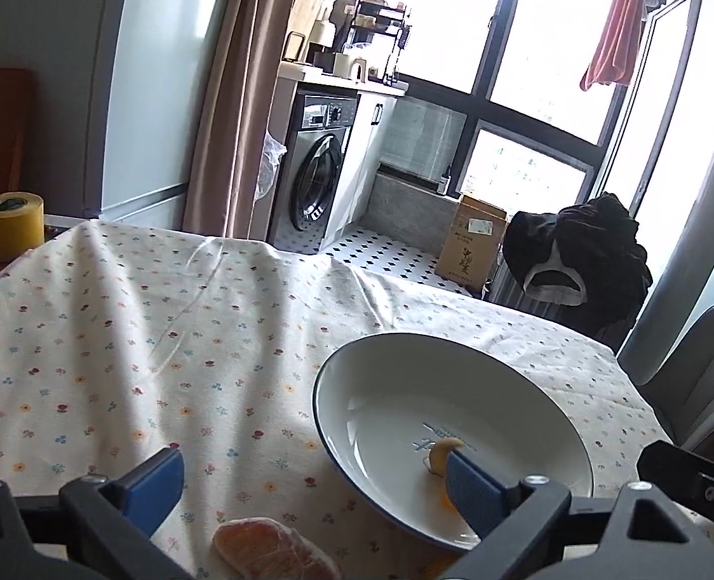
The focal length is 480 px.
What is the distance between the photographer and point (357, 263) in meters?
2.482

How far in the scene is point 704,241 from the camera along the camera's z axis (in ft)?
3.542

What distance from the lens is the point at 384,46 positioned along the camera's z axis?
2596 millimetres

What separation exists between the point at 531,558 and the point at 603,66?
2300 millimetres

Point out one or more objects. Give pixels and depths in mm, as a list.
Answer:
- floral tablecloth (101, 350): 307 mm

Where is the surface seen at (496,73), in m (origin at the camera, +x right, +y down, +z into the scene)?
(0.850, -1.312, 2.548)

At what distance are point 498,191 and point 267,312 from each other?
2.716m

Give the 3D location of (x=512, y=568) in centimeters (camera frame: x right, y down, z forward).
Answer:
(2.6, 4.3, 6.2)

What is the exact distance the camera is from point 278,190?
173.4cm

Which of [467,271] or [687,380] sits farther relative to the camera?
[467,271]

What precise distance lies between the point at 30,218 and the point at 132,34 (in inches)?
23.78

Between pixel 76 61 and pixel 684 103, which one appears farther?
pixel 684 103

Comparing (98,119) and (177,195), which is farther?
(177,195)

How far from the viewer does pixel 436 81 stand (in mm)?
2732

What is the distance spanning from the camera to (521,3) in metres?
2.321

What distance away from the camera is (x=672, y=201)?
147.2cm

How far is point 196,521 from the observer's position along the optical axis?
0.222m

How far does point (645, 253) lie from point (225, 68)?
1271 millimetres
